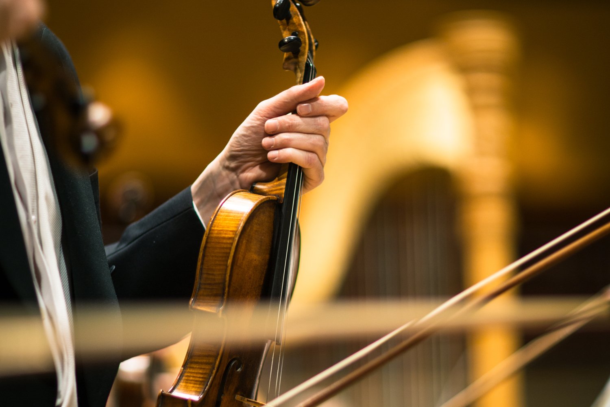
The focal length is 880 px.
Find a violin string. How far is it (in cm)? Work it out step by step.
Pixel: (288, 269)
Endpoints: (273, 396), (310, 52)
Apparent size = √((310 − 273)² + (396 − 52)²) = 346 px
Physical size ≈ 32.0 cm
Distance from the camera = focal length × physical size / apparent size = 880 × 32.0 / 346 = 81.4 cm
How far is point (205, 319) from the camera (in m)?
0.762
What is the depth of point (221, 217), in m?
0.782
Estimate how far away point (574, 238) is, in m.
0.874
